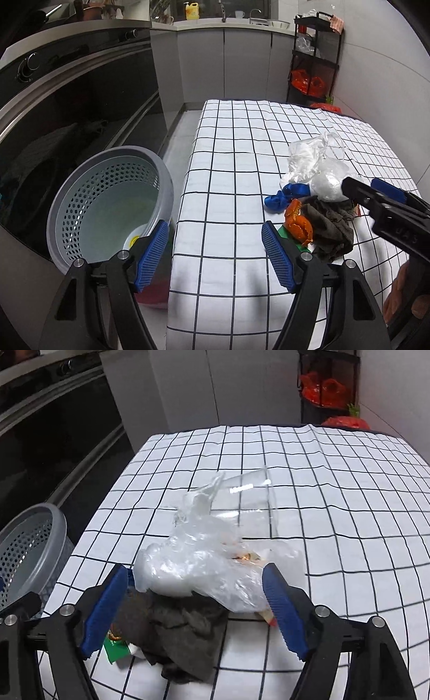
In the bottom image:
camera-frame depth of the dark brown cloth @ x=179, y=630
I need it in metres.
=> 0.137 metres.
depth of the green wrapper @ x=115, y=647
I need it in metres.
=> 0.147 metres.
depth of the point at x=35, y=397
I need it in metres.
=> 0.355 metres.
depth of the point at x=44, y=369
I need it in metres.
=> 0.348 metres.
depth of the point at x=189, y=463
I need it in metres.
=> 0.368 metres.
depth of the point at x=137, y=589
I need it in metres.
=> 0.140 metres.
